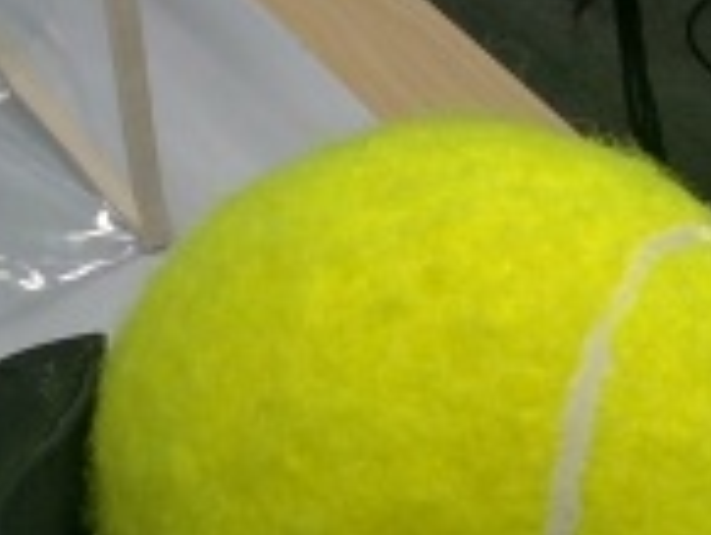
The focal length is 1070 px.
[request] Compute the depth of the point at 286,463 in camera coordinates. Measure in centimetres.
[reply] The depth is 7.1 cm.
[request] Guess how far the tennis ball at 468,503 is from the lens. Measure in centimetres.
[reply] About 6.7 cm.
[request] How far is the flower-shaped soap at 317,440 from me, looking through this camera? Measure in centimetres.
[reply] I can't spot any flower-shaped soap.
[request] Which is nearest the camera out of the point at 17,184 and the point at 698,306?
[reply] The point at 698,306 is nearer the lens.
